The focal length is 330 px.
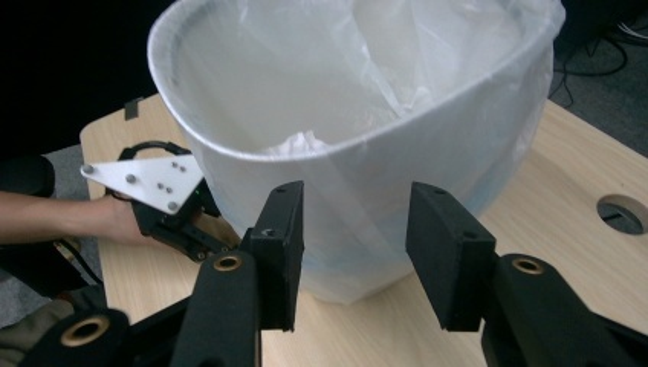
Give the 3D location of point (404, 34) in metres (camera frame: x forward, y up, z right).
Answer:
(0.269, 0.122, 0.066)

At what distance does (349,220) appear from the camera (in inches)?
6.12

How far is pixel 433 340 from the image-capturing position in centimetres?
29.7

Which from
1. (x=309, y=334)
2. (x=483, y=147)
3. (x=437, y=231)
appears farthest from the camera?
(x=309, y=334)

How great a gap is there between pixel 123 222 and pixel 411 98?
0.296 meters

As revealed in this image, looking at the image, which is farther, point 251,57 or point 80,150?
point 80,150

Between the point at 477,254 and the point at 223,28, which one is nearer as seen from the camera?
the point at 477,254

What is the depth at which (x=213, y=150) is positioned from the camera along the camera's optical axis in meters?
0.133

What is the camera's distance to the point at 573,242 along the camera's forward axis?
332 mm

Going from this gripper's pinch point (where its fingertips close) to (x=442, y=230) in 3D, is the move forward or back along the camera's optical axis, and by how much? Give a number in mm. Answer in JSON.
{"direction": "back", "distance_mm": 33}

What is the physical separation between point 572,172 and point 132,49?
1.238 m

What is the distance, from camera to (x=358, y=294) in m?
0.238

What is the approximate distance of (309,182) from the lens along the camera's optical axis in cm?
13.4

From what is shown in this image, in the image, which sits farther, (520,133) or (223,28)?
(223,28)

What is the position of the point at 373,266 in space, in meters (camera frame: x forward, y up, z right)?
(0.193, -0.048, 0.030)

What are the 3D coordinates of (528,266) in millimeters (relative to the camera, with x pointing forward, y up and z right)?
(69, -17, 43)

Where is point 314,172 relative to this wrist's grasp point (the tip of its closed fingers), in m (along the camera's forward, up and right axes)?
(0.017, 0.013, -0.012)

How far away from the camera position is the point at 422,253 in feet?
0.299

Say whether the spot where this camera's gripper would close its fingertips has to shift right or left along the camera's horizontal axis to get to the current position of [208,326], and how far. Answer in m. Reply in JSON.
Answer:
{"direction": "left", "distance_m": 0.027}

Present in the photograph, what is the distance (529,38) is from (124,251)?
43.2cm

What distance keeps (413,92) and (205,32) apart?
174mm

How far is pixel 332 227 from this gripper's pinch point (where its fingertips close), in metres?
0.048

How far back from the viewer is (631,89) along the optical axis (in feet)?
4.434

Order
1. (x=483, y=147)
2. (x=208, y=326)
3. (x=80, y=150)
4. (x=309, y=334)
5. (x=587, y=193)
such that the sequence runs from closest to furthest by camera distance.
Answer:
(x=208, y=326) → (x=483, y=147) → (x=309, y=334) → (x=587, y=193) → (x=80, y=150)

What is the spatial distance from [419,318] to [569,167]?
25.4 centimetres

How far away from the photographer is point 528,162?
0.392m

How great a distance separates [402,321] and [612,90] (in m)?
1.616
